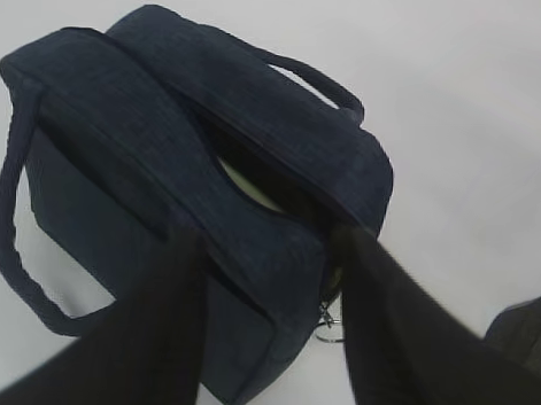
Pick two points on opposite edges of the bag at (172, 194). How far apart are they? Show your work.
Real size ≈ 18.2 cm
Opposite edges: (12, 125), (329, 263)
Size in pixels = sqrt((329 - 12)^2 + (263 - 125)^2) = 346 px
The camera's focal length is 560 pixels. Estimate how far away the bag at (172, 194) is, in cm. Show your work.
Distance = focal length * real size / size in pixels = 560 * 18.2 / 346 = 29.5 cm
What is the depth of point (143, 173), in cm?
27.0
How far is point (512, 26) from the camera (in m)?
0.640
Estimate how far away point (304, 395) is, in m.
0.393
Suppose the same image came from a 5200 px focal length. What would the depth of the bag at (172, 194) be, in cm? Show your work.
Distance = focal length * real size / size in pixels = 5200 * 18.2 / 346 = 273.5 cm
